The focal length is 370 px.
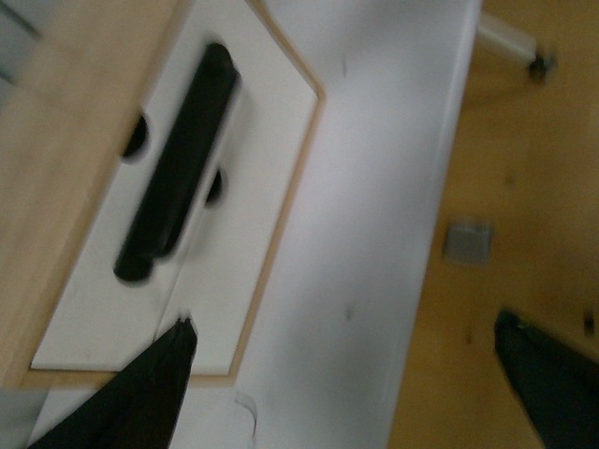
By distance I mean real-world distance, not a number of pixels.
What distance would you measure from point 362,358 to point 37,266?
0.254 meters

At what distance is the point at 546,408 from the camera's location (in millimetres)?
81

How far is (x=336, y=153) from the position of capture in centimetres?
41.4

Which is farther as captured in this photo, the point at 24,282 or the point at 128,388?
the point at 24,282

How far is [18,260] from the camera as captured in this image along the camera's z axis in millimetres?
258

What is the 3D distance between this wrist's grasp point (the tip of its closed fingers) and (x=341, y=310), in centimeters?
25.4

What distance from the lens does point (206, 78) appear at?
0.289 metres

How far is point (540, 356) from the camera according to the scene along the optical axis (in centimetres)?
8.1

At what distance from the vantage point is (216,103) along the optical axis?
0.285 metres

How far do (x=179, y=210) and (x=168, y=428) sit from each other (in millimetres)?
198

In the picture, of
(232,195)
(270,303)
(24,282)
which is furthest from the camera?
(270,303)

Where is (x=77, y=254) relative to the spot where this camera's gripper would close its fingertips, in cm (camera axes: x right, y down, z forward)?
(-15.2, -0.5, 13.7)

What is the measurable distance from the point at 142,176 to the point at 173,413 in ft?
0.715

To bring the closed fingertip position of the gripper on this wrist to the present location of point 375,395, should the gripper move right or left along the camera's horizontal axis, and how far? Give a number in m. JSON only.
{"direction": "right", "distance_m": 0.054}

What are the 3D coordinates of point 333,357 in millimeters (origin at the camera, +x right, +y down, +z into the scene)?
(31, 115, 336)

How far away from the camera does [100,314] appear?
0.841 ft

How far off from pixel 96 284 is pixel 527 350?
25.3cm

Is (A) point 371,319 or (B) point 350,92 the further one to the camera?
(B) point 350,92

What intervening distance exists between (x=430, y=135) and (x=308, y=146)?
13.7cm

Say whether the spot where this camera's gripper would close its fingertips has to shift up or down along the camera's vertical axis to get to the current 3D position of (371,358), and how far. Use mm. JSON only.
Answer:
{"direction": "down", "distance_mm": 89}

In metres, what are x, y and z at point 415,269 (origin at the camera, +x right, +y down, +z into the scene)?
(0.101, 0.035, 0.326)

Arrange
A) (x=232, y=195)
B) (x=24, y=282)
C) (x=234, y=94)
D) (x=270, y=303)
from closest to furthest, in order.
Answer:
1. (x=24, y=282)
2. (x=234, y=94)
3. (x=232, y=195)
4. (x=270, y=303)

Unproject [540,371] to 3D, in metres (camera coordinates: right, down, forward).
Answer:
(0.053, 0.031, 0.082)

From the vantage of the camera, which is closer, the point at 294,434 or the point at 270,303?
the point at 294,434

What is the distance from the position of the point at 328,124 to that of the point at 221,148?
6.42 inches

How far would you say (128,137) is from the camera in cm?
25.8

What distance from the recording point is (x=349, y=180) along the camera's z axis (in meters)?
0.394
